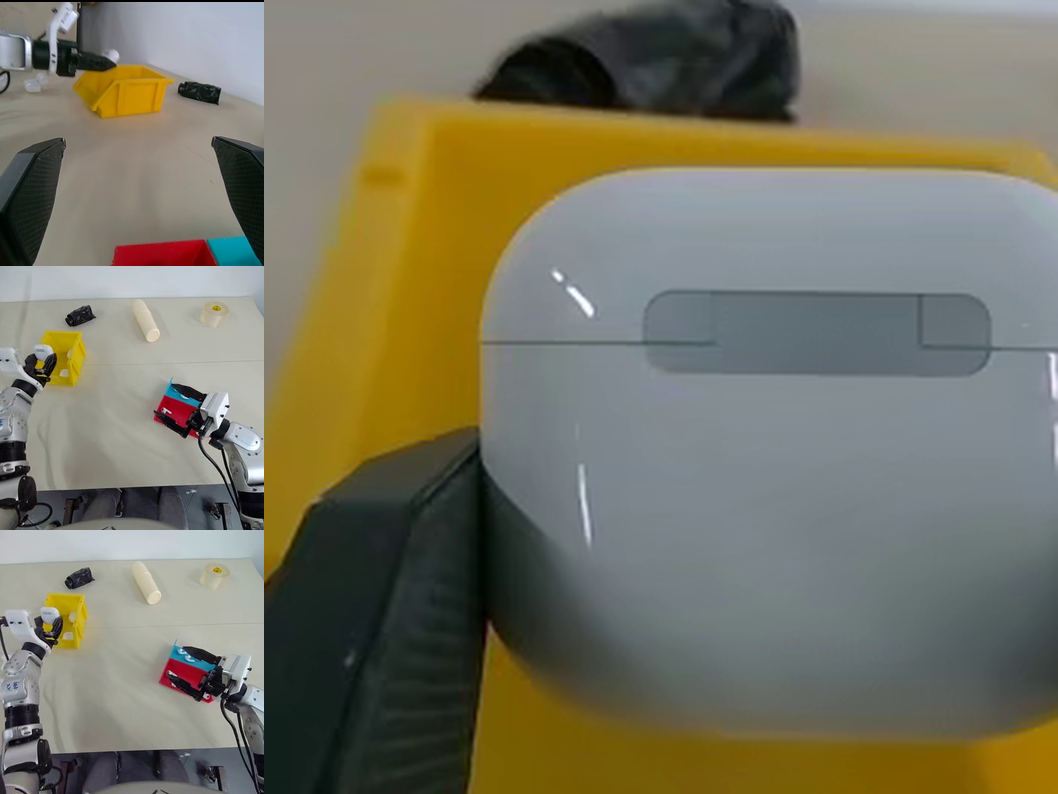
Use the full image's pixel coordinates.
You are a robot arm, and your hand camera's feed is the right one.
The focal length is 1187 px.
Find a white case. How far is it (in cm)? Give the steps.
Position in the image: (813, 438)
Endpoints: (814, 172), (814, 735)
Apparent size = 735 - 172 = 563 px
Real size ≈ 4.3 cm
Distance from the camera = focal length * real size / apparent size = 1187 * 4.3 / 563 = 9.1 cm
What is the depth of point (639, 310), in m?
0.087
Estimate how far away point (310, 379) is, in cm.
16.8
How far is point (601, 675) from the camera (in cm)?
8.8
